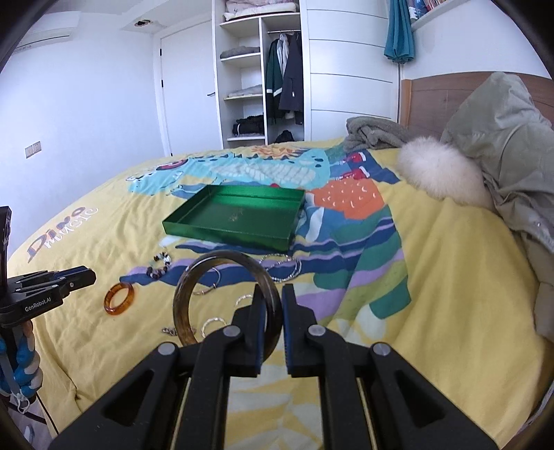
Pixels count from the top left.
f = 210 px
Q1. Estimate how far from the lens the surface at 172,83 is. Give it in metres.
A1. 1.896

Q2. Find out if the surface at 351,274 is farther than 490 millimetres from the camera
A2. No.

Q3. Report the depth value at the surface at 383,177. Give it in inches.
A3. 19.1

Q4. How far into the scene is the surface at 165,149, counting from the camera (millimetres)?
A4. 2419

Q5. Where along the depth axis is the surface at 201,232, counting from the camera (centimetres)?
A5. 43.1

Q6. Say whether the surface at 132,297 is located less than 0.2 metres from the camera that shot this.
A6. No.

